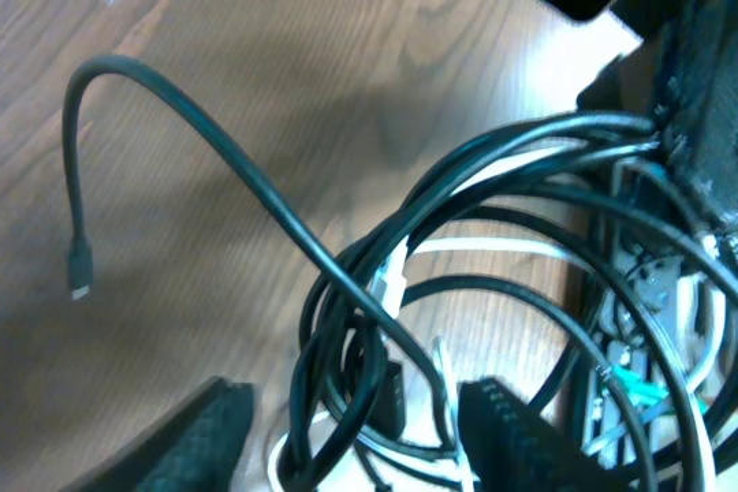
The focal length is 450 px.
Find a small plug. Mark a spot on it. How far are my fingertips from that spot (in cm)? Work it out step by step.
Where the fingertips would meet: pixel (354, 403), depth ≈ 9.5 cm
Small plug: pixel (79, 264), depth ≈ 26.9 cm
Ahead = object depth - fingertip depth = 26.9 - 9.5 = 17.4 cm
Right of the fingertips ≈ -16.9 cm
Down from the fingertips ≈ -2.3 cm
Straight-line distance = √(ahead² + right² + down²) = √(17.4² + (-16.9)² + (-2.3)²) = 24.4 cm
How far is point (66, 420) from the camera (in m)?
0.240
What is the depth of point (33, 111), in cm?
29.3
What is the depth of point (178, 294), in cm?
27.8
